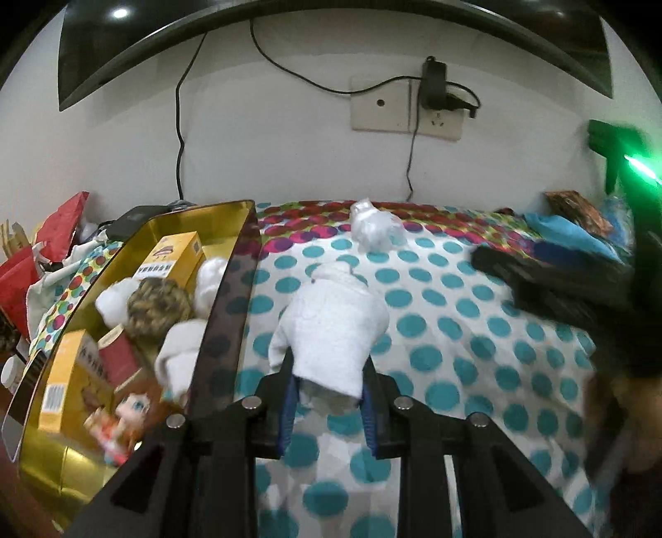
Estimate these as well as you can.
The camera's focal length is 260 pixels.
i need the depth for the surface at (294, 133)
I need it in centimetres. 32.9 centimetres
How far back from the lens is the surface at (256, 223)? I need it in centimetres. 27.0 centimetres
Can you tell if the surface at (140, 420) is more than 4 centimetres away from the camera? yes
What's the length of the vector from the surface at (350, 489) to the surface at (256, 223)? I need it in centimetres. 26.1 centimetres
What's the length of the vector from the surface at (356, 361) to the surface at (516, 236)? I need it in centimetres. 36.7 centimetres
Can you tell how far the surface at (133, 300) is from the camera? I need it in centimetres. 15.1 centimetres
What's the depth of the surface at (516, 236) in this frame? I need it in centimetres. 30.8 centimetres
